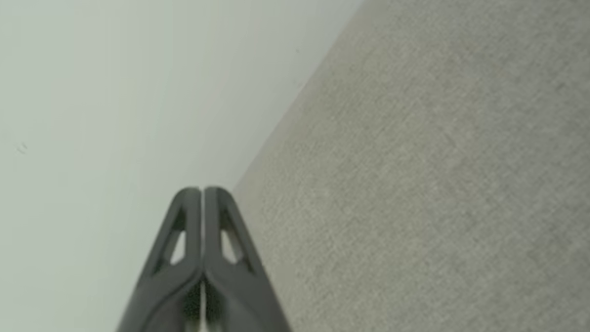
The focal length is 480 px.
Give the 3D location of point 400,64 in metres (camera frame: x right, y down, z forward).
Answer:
(0.061, -0.061, 0.306)

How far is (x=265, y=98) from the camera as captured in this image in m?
0.676

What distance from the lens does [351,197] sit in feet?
0.954

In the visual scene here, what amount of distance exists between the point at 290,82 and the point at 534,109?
47.5 cm

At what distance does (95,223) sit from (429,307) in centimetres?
65.5

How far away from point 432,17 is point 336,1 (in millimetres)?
346

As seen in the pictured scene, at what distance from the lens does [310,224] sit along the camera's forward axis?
31.9cm

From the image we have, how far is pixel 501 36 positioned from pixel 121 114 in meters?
0.528

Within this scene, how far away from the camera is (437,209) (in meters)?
0.233

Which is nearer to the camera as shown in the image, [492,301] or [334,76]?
[492,301]

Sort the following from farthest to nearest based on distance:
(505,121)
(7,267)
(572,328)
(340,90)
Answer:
1. (7,267)
2. (340,90)
3. (505,121)
4. (572,328)

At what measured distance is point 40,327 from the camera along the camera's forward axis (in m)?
0.866

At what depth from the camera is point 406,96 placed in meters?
0.287

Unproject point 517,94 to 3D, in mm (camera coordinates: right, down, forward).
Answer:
(92, -30, 224)

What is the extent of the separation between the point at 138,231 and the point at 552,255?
686 millimetres

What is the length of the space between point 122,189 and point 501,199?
619 mm

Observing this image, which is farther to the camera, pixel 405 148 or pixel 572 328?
pixel 405 148

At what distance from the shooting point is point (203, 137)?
0.692 meters

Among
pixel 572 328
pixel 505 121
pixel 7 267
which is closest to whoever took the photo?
pixel 572 328

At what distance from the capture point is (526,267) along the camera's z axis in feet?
0.622

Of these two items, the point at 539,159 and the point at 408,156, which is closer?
the point at 539,159

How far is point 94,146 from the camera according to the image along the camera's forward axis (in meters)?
0.670

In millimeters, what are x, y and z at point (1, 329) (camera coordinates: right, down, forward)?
(-581, 328, 854)
